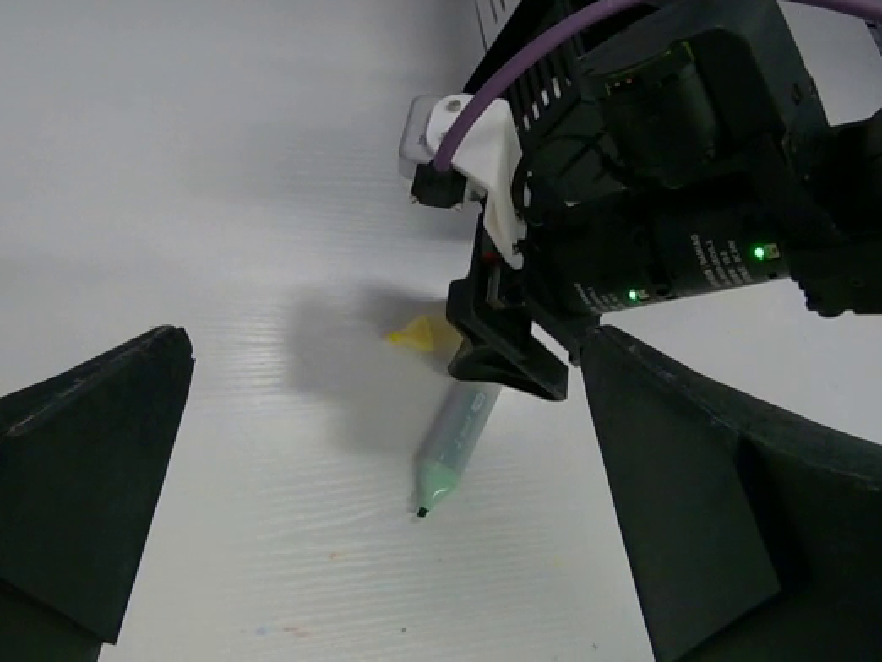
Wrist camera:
Approach-axis distance from fingertips to the pale green marker, please. Give it in metres. 0.086
Left of the end effector or right of it, where's the pale green marker? right
